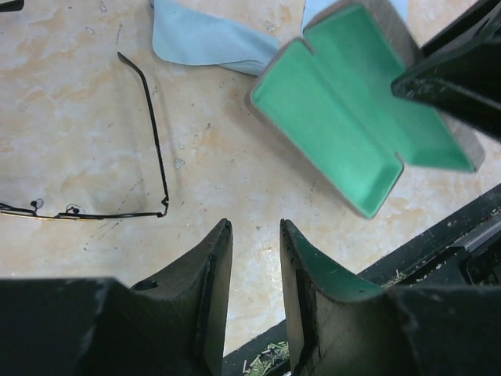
Distance between end-effector fingertips and the light-blue cloth at (190, 37) (centimeters)? No need to be exact. Answer in JSON.
Answer:
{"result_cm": 20}
